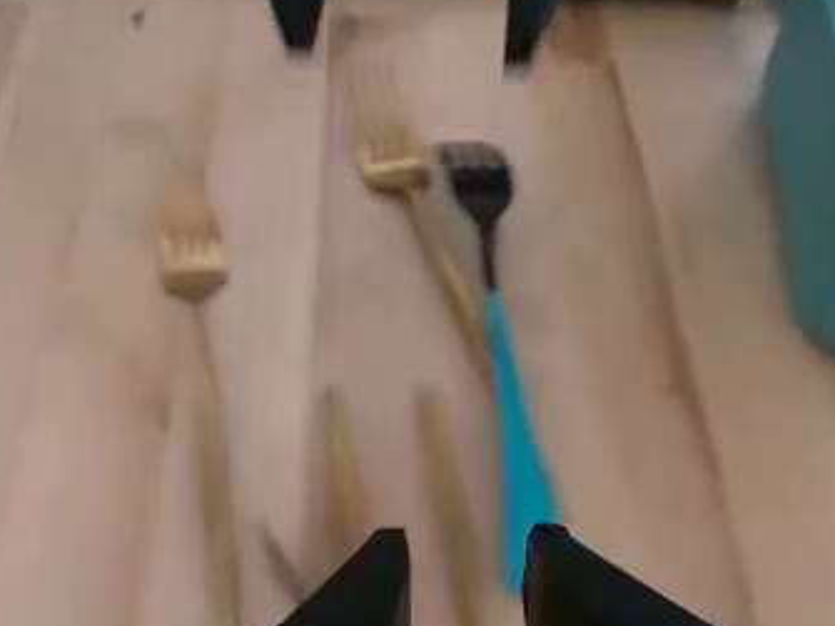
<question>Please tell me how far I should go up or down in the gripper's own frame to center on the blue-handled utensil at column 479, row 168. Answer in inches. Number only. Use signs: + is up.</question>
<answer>1.4</answer>
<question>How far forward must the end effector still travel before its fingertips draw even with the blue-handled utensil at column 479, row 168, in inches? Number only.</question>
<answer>9.2</answer>
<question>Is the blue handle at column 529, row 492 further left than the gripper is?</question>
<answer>No.</answer>
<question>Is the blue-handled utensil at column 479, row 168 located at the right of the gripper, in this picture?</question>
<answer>Yes.</answer>
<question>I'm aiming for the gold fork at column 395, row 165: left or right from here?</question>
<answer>left</answer>
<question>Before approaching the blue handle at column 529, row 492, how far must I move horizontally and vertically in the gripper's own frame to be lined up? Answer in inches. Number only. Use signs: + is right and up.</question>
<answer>(1.2, -2.2)</answer>
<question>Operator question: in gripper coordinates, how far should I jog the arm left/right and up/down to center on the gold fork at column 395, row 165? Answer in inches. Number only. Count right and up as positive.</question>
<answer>(-0.5, 1.4)</answer>
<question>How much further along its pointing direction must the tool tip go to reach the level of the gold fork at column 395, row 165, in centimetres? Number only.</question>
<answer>25.0</answer>
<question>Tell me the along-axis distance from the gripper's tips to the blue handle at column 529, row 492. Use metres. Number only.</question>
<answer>0.138</answer>
